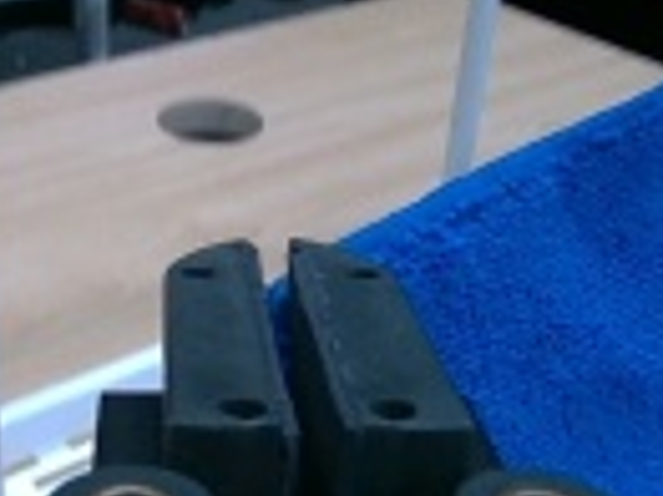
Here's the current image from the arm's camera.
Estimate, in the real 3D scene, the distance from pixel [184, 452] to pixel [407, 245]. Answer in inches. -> Around 2.8 in, point to point.
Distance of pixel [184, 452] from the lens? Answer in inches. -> Roughly 3.1 in from the viewpoint.
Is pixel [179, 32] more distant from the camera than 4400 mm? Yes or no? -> no
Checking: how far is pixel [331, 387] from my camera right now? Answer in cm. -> I'd say 8.2 cm.
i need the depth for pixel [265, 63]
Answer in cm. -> It's 58.2 cm away.
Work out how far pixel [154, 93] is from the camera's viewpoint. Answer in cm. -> About 53.5 cm from the camera.
